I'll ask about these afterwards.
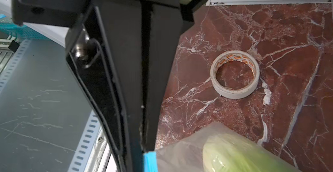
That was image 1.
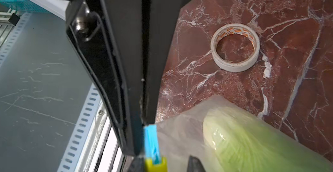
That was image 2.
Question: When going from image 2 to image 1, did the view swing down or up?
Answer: up

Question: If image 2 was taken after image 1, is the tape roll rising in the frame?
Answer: yes

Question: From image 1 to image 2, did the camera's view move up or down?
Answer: down

